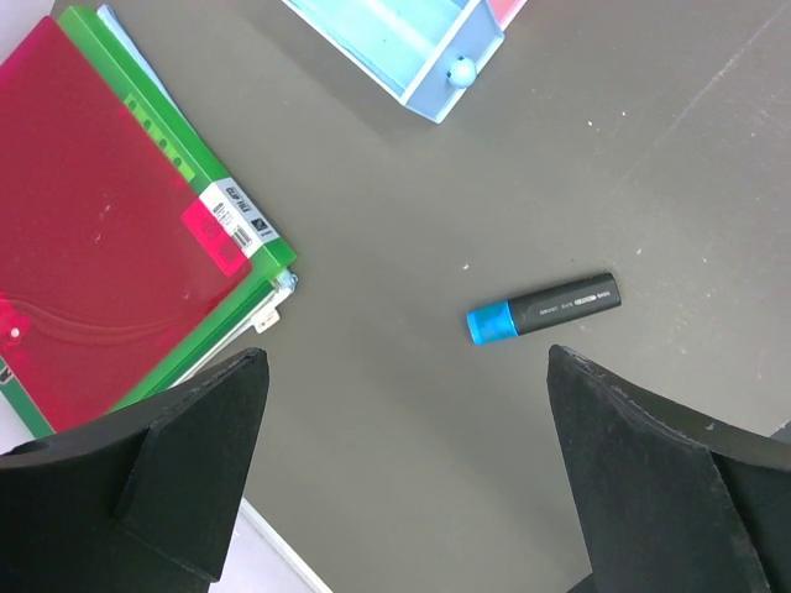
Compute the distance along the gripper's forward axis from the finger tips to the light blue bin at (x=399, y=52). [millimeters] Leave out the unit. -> 287
